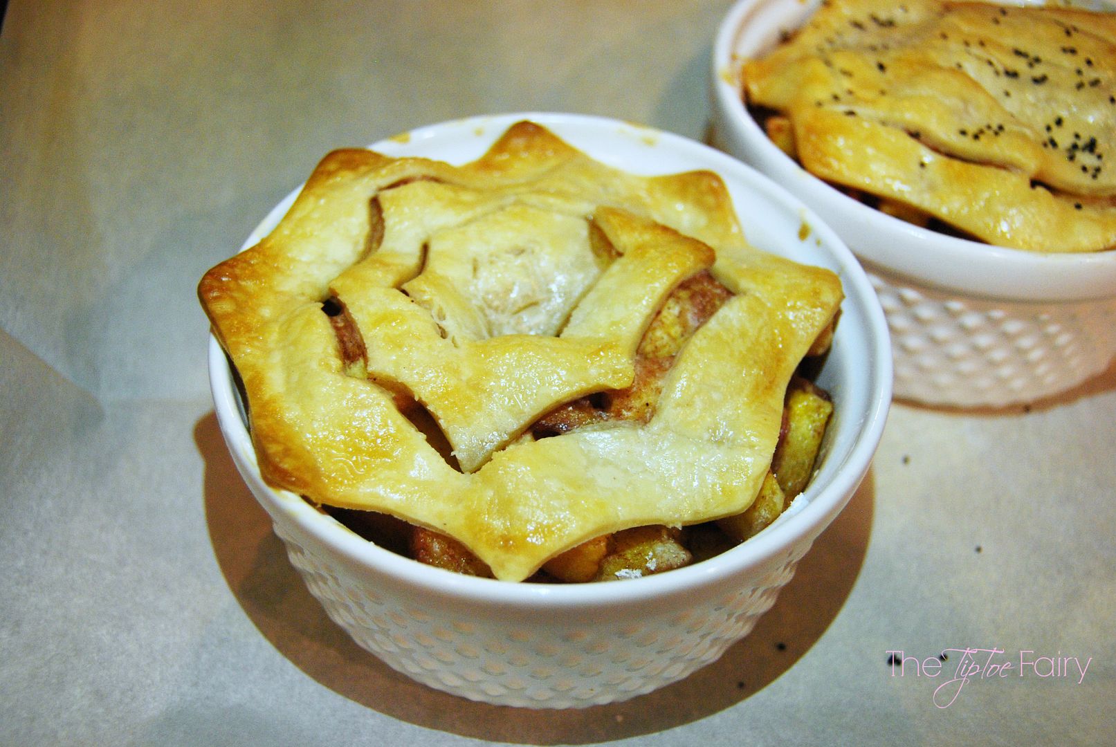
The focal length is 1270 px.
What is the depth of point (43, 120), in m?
0.274
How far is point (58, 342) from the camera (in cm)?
26.4
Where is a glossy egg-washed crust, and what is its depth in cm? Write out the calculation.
Position in the image: (511, 346)
Edge pixels: (212, 324), (797, 364)
Span in pixels = √((797 − 212)² + (364 − 324)²) = 586 px
Real span ≈ 9.6 cm
Distance = focal length × real span / span in pixels = 1270 × 9.6 / 586 = 20.8 cm
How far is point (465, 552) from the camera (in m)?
0.192
